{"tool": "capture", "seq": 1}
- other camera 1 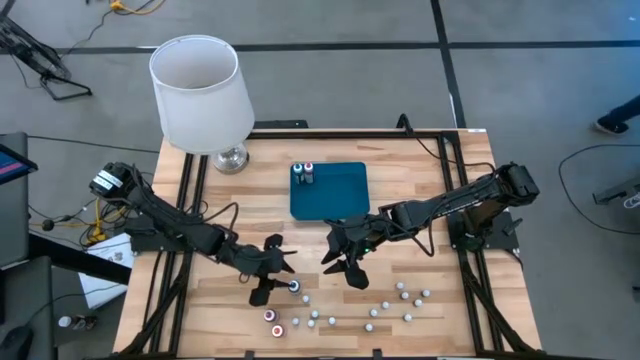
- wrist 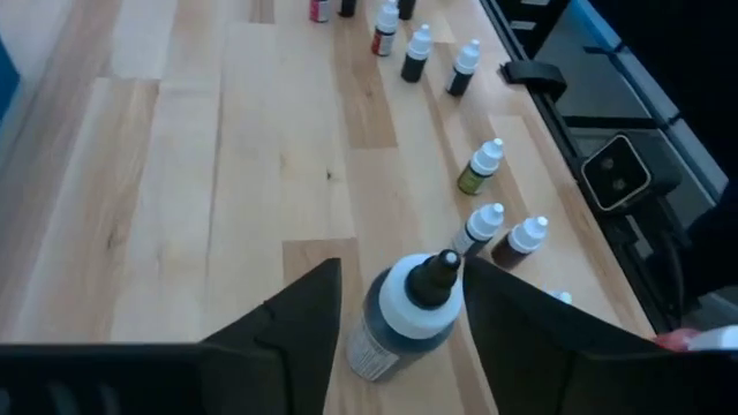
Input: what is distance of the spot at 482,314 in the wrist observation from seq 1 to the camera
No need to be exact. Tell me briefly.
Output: 9 cm from the camera.
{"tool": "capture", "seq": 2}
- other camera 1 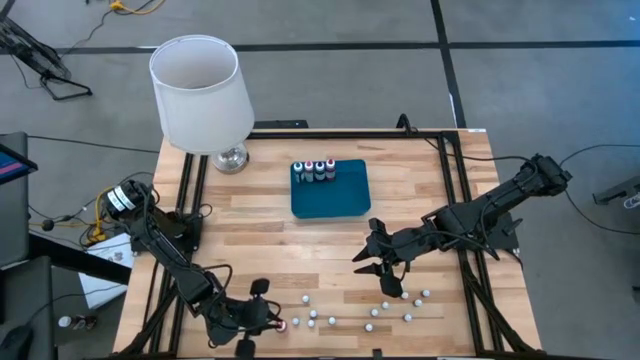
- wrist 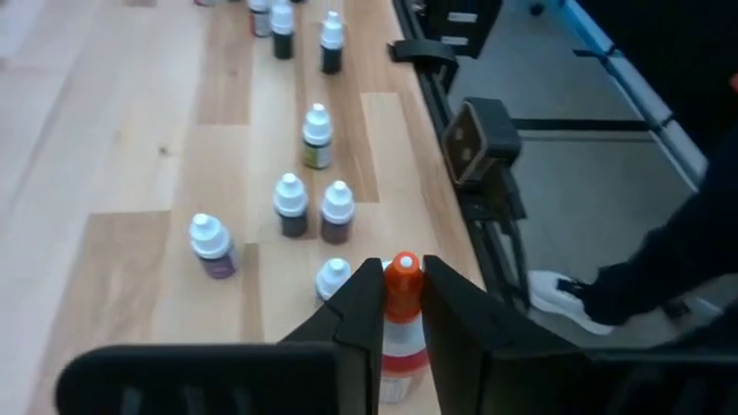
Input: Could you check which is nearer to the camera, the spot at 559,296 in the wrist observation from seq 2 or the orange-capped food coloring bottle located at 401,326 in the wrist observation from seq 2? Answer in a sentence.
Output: The orange-capped food coloring bottle located at 401,326 in the wrist observation from seq 2 is the nearer one.
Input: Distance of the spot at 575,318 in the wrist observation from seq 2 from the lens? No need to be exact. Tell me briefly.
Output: Maybe 108 cm.
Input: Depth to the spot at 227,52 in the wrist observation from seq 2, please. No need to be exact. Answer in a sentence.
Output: It's roughly 32 cm from the lens.
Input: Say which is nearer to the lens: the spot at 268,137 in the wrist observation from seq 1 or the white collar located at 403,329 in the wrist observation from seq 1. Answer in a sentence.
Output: That would be the white collar located at 403,329 in the wrist observation from seq 1.
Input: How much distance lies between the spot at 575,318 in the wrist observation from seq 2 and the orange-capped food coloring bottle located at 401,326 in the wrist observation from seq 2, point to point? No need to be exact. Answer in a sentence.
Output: They're about 117 cm apart.
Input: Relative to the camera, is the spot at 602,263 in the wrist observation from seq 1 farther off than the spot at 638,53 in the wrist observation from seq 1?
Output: no
